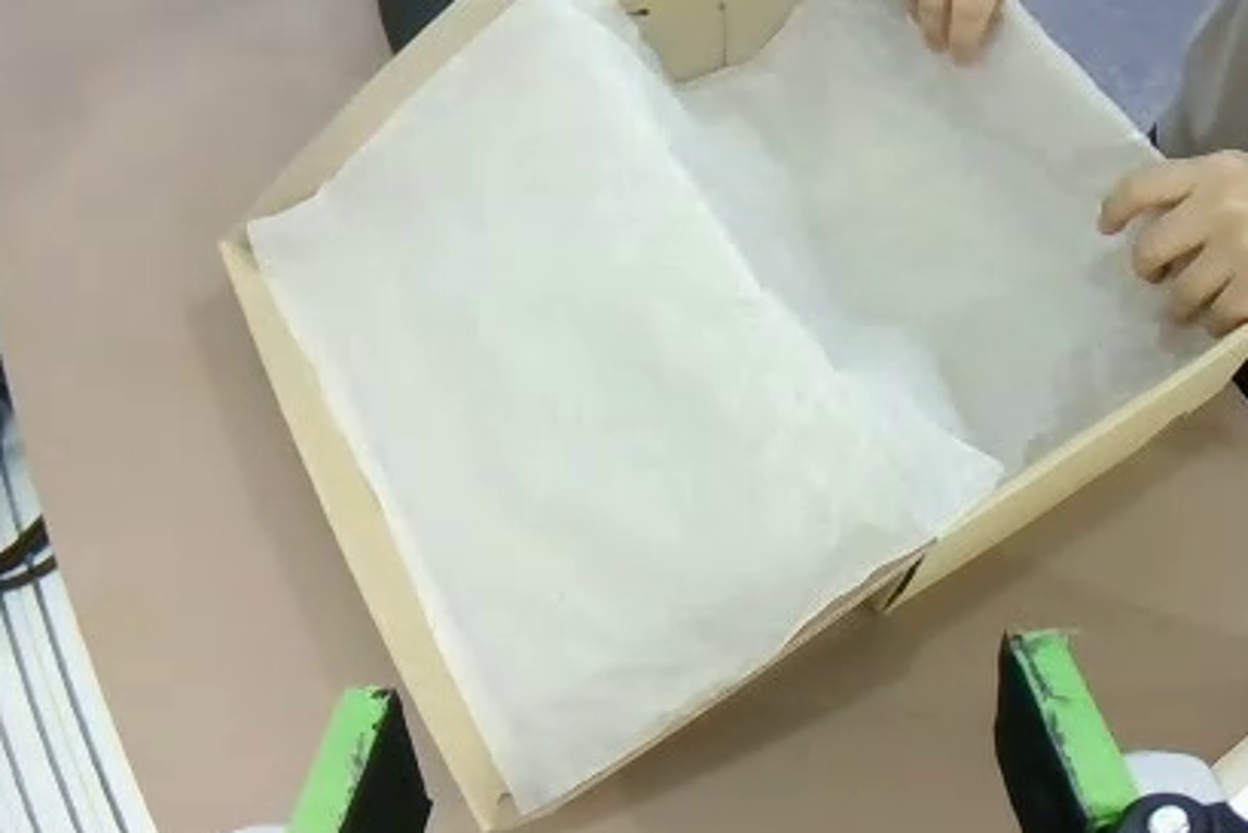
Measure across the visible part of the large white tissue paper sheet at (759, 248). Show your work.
Actual span ≈ 41.5 cm
Opposite edges: (387, 517), (1046, 43)
Span in the image = √((1046 − 387)² + (517 − 43)²) = 812 px
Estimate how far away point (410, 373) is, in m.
0.535
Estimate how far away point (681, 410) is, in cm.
45.6
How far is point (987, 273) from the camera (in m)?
0.570
